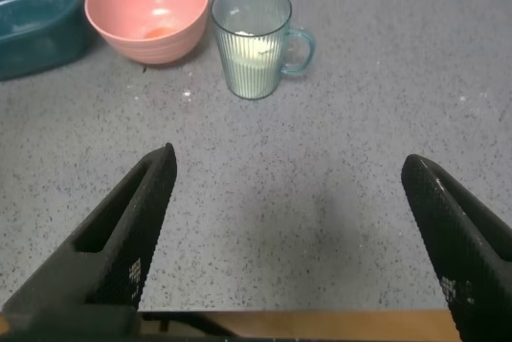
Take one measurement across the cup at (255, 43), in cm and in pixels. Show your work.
True span ≈ 9.6 cm
Endpoints: (220, 52), (307, 32)
Span in pixels = √((307 − 220)² + (52 − 32)²) = 89 px
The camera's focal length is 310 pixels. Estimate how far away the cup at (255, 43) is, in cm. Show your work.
Distance from the camera = focal length × true span ÷ span in pixels = 310 × 9.6 ÷ 89 = 33.4 cm
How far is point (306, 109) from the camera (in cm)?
39.7
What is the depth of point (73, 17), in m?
0.362
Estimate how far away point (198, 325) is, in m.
0.292
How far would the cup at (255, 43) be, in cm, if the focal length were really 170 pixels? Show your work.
Distance from the camera = focal length × true span ÷ span in pixels = 170 × 9.6 ÷ 89 = 18.3 cm
